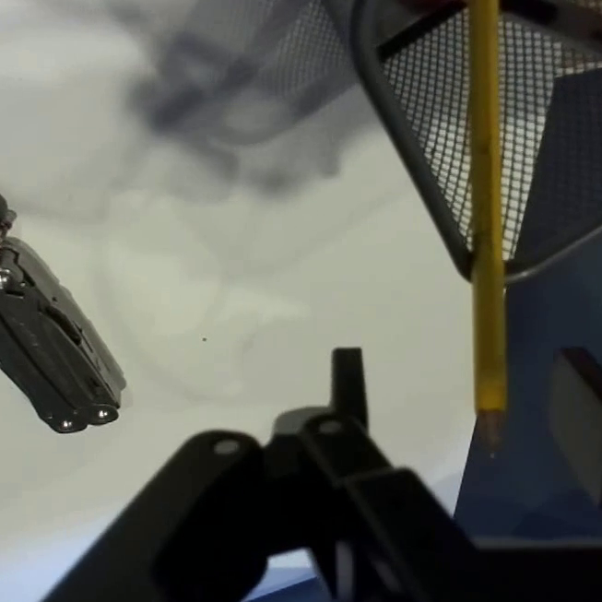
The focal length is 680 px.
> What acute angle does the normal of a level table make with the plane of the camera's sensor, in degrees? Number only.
44
